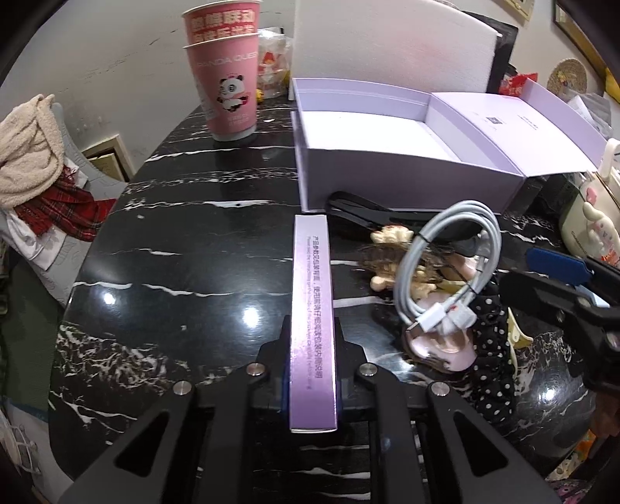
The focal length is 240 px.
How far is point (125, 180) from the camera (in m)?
0.67
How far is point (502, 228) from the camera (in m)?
0.19
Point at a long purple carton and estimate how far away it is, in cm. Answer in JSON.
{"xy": [313, 412], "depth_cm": 6.3}
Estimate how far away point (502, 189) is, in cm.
16.8
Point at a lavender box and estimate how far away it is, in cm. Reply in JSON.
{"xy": [421, 161], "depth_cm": 14.6}
